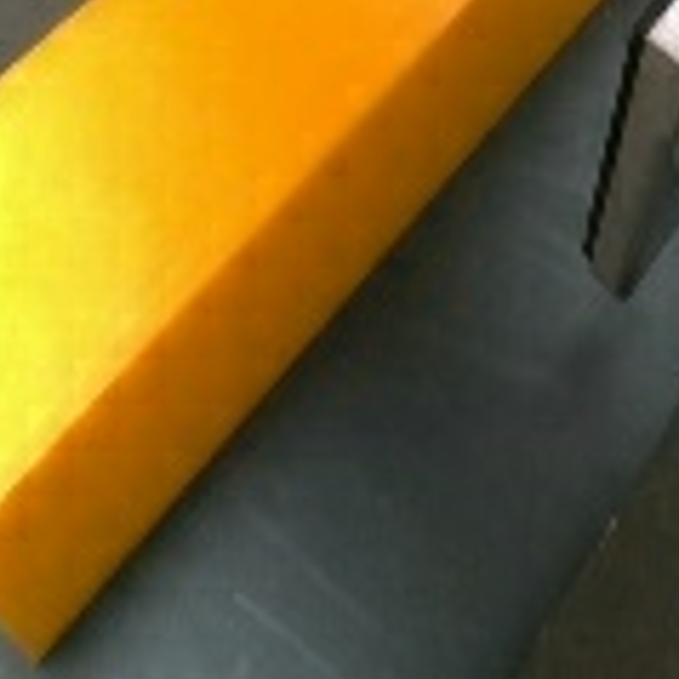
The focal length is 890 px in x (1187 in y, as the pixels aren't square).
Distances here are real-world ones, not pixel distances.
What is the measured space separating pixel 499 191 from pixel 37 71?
3.08 inches

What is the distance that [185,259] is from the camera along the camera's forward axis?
109 mm

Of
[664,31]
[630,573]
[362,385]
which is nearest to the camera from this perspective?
[664,31]

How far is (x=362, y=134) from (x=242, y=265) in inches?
0.83

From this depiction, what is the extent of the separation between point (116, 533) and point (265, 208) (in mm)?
40

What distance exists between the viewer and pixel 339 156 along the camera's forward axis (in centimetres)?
11.6

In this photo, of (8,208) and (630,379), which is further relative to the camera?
(630,379)

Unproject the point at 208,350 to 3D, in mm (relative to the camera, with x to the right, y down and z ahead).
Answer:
(-17, 1, 116)

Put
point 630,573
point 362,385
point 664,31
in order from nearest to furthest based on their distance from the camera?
point 664,31, point 630,573, point 362,385

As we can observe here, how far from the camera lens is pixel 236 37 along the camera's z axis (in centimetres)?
12.0

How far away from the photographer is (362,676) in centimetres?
12.8

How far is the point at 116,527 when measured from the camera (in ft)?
0.400

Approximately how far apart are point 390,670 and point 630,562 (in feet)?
0.115

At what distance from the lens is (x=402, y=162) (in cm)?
12.7

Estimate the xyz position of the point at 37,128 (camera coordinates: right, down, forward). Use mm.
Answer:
(-39, -21, 115)

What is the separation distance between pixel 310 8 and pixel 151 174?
0.029 metres

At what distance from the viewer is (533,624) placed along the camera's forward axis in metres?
0.131

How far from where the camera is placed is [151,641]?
13.0cm

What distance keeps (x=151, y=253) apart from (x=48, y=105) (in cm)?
2.3

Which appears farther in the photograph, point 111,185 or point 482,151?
point 482,151

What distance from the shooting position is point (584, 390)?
14.3 cm

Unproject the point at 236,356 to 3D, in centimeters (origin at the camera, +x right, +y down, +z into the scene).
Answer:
(-1.4, 0.2, 12.2)

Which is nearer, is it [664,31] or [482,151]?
[664,31]
